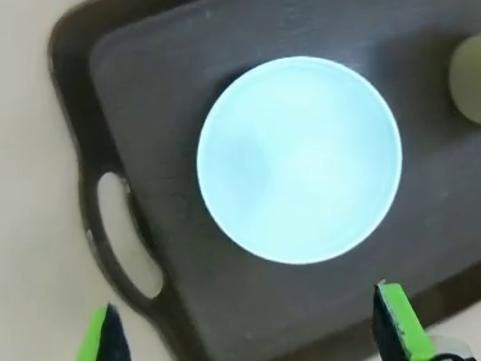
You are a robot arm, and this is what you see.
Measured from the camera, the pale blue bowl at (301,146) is 28 cm away.
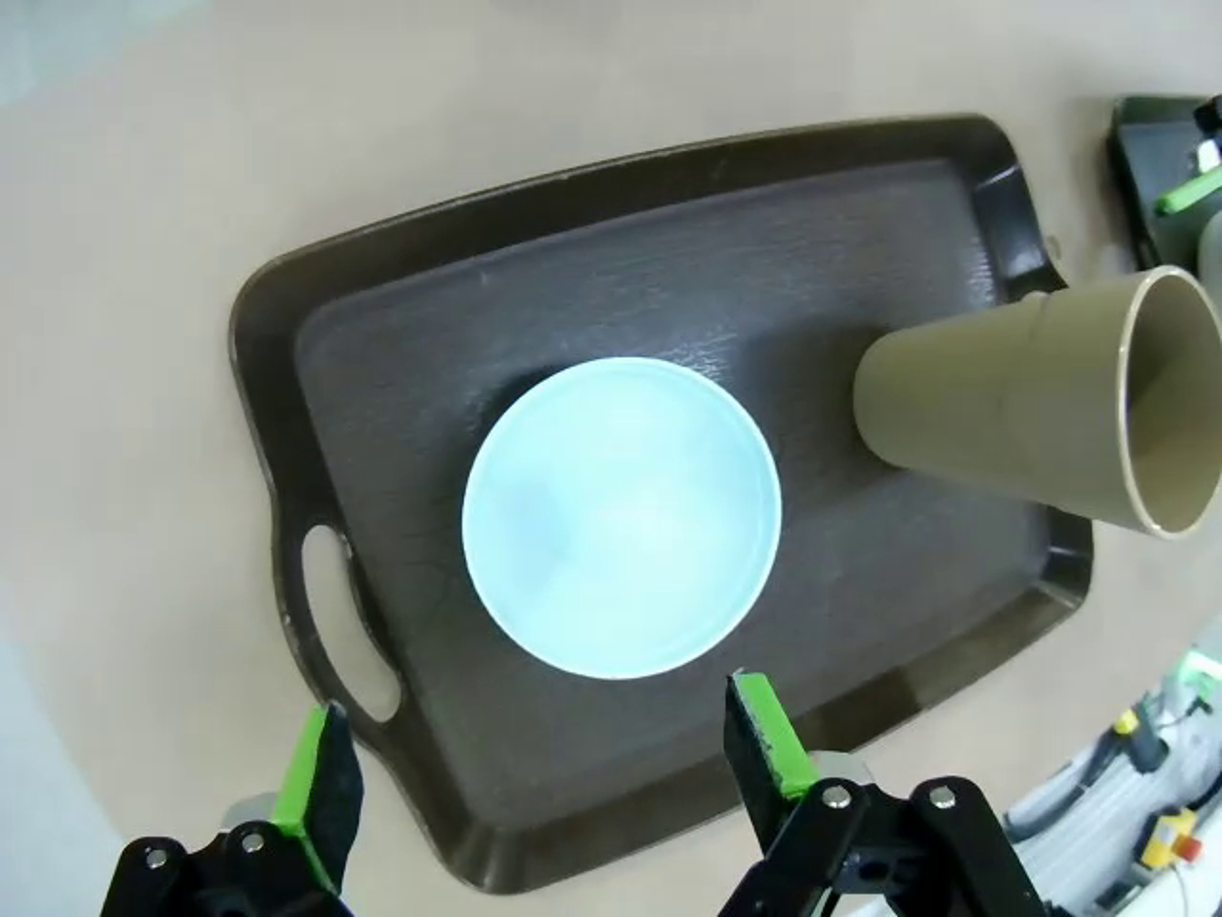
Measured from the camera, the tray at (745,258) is 29 cm away.
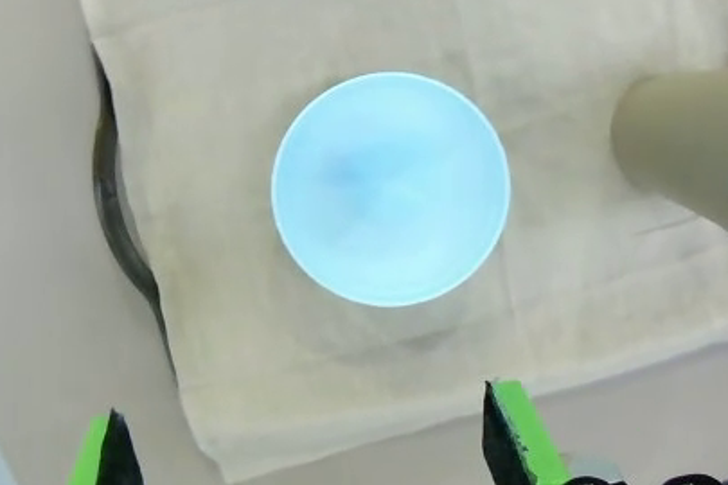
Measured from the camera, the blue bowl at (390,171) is 34 cm away.
